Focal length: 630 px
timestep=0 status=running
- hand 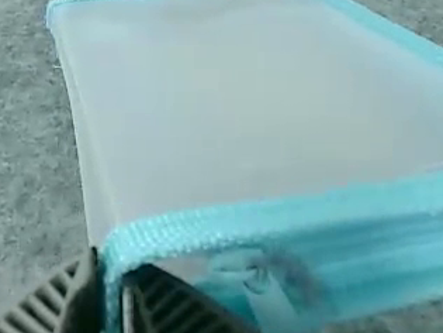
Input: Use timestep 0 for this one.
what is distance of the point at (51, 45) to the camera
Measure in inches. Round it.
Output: Relative to the camera, the point at (51, 45) sits at a depth of 12 inches.
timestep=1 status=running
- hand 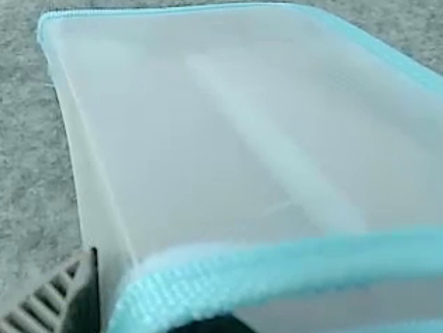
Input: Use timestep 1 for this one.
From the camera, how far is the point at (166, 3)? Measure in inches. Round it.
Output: As far as I can tell, the point at (166, 3) is 12 inches from the camera.
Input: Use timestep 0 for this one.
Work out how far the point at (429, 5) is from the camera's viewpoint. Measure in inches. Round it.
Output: The point at (429, 5) has a depth from the camera of 13 inches.
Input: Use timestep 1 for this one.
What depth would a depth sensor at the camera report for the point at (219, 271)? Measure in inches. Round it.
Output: The point at (219, 271) has a depth from the camera of 4 inches.
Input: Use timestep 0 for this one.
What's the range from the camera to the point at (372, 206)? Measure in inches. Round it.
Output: The camera is separated from the point at (372, 206) by 5 inches.
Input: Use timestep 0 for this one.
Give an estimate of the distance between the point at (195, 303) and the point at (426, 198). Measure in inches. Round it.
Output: From the point at (195, 303) to the point at (426, 198) it is 2 inches.
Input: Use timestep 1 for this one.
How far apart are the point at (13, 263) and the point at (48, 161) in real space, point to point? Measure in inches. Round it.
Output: A string stretched from the point at (13, 263) to the point at (48, 161) would measure 2 inches.
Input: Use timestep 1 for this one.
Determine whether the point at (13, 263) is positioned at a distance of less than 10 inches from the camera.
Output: yes
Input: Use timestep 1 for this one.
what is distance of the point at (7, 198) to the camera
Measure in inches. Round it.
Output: The distance from the camera to the point at (7, 198) is 9 inches.
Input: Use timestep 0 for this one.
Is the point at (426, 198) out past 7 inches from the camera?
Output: no
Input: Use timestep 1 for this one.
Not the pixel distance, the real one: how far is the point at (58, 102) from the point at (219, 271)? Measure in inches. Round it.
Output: The distance from the point at (58, 102) to the point at (219, 271) is 7 inches.
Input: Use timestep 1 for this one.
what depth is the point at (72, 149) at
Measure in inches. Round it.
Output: Relative to the camera, the point at (72, 149) sits at a depth of 9 inches.
